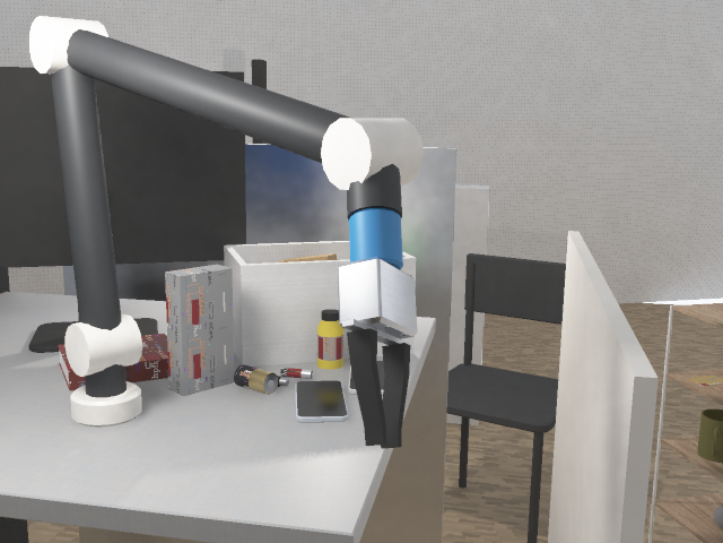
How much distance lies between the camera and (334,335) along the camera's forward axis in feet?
4.240

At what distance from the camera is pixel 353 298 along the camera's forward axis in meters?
0.729

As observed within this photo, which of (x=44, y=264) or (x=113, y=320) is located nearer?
(x=113, y=320)

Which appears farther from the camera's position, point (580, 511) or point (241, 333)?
point (241, 333)

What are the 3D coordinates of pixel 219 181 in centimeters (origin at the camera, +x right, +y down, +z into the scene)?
(-26.1, -16.5, 146.4)

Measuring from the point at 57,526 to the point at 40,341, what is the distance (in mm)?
1414

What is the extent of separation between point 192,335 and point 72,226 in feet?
0.781

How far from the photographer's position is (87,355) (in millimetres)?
1028

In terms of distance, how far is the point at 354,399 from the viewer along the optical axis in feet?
3.831

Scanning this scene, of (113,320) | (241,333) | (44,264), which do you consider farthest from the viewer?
(44,264)

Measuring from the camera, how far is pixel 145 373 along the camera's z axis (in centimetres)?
123.0

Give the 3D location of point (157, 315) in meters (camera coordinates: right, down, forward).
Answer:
(-0.418, 0.089, 1.627)

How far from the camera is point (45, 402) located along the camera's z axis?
1137mm

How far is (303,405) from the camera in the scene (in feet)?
3.672

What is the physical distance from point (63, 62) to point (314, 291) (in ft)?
1.728

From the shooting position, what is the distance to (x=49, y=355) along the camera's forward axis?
1.350 m

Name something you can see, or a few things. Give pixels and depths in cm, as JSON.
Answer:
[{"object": "monitor", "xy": [18, 179], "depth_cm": 137.5}, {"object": "bottle", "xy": [330, 341], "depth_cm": 129.2}, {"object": "box", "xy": [199, 328], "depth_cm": 117.1}, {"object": "battery", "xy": [255, 379], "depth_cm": 117.8}]

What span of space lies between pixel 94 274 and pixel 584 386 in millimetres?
684
